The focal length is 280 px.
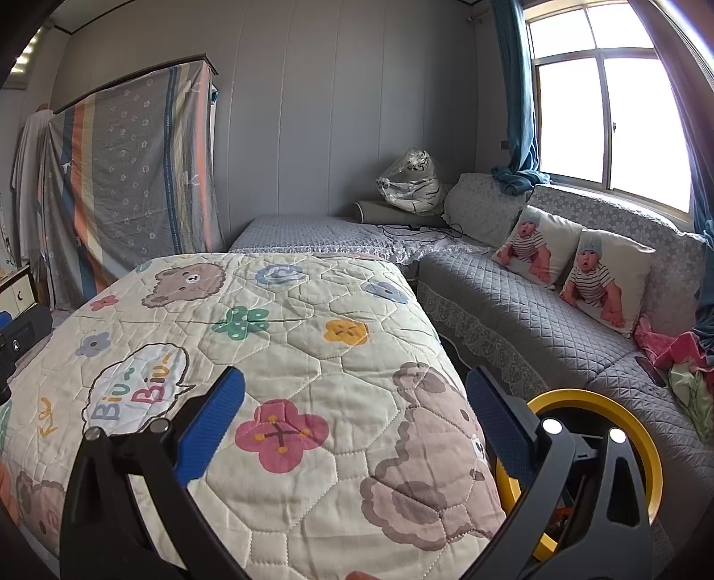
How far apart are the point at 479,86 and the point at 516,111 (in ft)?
2.863

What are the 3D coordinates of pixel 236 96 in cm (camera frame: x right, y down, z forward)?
(-92.2, -147.3, 155.3)

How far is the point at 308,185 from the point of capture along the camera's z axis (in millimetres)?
2004

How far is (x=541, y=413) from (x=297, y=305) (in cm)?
40.6

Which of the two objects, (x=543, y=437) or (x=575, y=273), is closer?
(x=543, y=437)

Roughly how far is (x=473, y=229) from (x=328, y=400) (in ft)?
5.921

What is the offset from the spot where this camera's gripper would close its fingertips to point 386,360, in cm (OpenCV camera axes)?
(3.3, 4.7, 18.6)

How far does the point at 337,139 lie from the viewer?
6.247 ft

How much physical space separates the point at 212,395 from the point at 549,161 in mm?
2307

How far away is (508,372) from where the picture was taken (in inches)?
28.05

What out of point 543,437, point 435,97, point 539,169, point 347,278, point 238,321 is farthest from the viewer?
point 435,97

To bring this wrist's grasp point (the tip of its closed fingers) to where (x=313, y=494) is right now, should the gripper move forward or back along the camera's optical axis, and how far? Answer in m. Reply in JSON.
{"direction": "forward", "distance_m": 0.028}

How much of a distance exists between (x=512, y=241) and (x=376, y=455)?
1.306 meters

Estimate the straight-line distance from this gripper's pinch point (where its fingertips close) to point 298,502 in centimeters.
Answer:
12.6

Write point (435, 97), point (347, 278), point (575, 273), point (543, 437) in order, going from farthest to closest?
point (435, 97), point (575, 273), point (347, 278), point (543, 437)

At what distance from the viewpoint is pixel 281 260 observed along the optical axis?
64.8cm

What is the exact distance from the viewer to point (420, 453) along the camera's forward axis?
0.644 feet

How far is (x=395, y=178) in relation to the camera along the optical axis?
6.142 ft

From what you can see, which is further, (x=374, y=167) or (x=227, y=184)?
(x=374, y=167)

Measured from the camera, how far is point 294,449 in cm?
19.7

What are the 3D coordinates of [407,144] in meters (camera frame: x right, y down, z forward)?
(0.421, -1.215, 2.043)

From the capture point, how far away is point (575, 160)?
129.3 cm

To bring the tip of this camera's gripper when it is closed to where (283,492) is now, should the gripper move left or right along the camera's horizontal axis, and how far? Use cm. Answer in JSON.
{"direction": "left", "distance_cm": 5.6}

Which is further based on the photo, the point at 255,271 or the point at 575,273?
the point at 575,273

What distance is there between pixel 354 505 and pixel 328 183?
2142mm

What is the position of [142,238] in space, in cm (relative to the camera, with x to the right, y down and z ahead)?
(-137.2, -33.0, 132.7)

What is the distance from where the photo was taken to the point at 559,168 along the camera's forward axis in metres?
1.449
